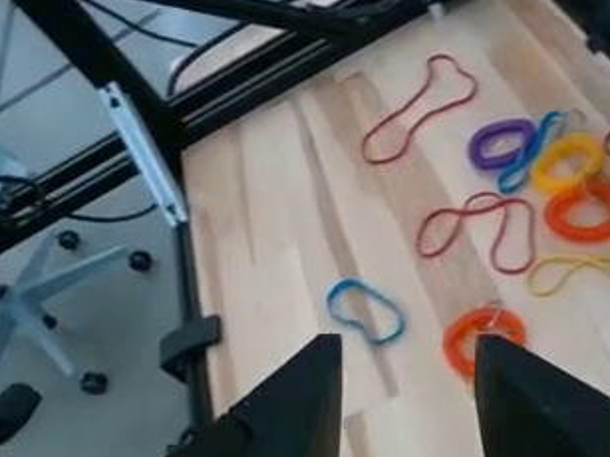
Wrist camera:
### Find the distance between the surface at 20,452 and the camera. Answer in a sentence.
The picture puts the surface at 20,452 at a depth of 1.78m.

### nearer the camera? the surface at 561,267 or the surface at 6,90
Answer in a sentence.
Of the surface at 561,267 and the surface at 6,90, the lower depth value goes to the surface at 561,267.

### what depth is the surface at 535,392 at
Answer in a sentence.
The surface at 535,392 has a depth from the camera of 0.08m.

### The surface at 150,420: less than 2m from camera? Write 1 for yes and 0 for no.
1

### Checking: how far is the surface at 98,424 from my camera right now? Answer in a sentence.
The camera's distance to the surface at 98,424 comes out to 1.70m.

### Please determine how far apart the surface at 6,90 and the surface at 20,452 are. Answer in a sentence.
The actual distance between the surface at 6,90 and the surface at 20,452 is close to 1.95m.

